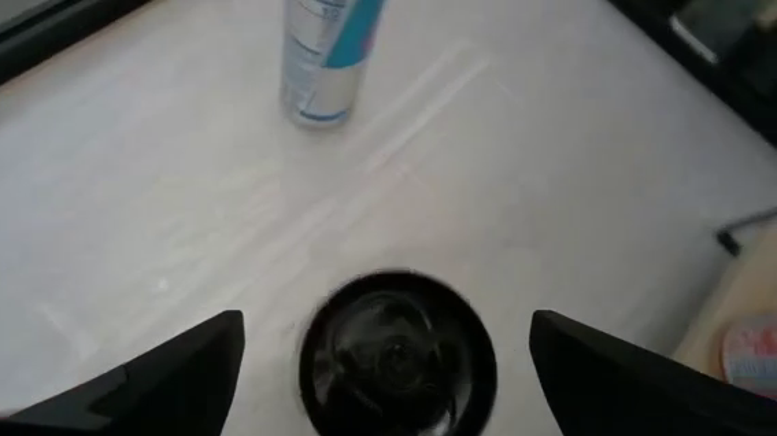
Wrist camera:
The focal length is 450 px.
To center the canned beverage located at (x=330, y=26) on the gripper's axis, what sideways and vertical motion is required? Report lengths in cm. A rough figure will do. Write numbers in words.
Left: two centimetres, then up: nine centimetres
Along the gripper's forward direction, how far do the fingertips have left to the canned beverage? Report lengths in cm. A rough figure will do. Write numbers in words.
Fifteen centimetres
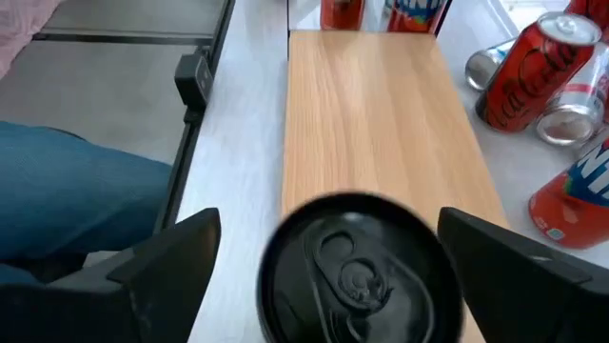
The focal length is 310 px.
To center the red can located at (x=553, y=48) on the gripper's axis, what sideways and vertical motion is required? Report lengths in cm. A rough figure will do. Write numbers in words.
Right: twenty-two centimetres, then up: six centimetres
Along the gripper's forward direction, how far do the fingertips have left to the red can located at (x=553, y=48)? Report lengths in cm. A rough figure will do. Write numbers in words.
Twenty-one centimetres
